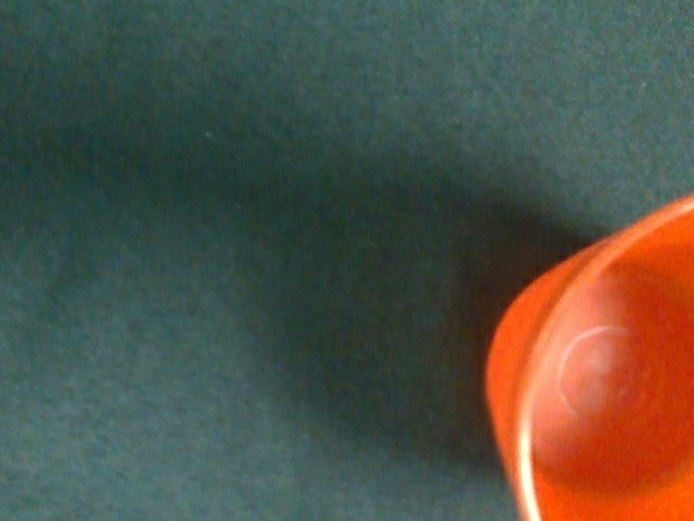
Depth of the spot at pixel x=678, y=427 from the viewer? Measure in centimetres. 21.3 cm
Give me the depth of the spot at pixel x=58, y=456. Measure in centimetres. 21.2 cm
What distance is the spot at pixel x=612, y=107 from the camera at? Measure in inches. 8.5 in
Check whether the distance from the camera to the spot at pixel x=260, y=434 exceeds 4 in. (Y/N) Y
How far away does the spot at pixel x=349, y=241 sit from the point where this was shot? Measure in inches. 8.4 in
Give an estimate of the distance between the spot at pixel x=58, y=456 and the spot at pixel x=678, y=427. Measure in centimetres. 14.6 cm
